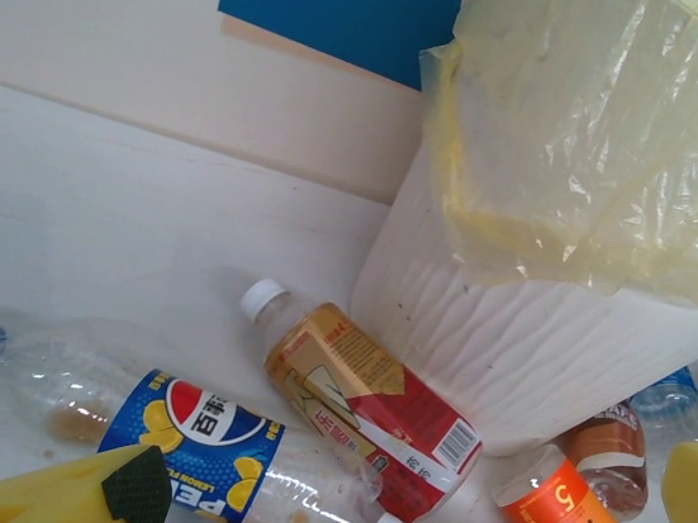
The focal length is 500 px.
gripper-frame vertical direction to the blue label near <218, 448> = Down.
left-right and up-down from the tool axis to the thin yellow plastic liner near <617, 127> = Right by 3.0 in, up by 1.8 in.
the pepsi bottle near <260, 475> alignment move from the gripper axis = Left by 2.9 in, down by 4.7 in.
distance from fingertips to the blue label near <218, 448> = 7.2 in.
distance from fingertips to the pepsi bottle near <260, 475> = 7.0 in.
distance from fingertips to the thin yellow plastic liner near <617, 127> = 6.0 in.
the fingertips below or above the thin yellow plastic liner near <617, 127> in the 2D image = Below.
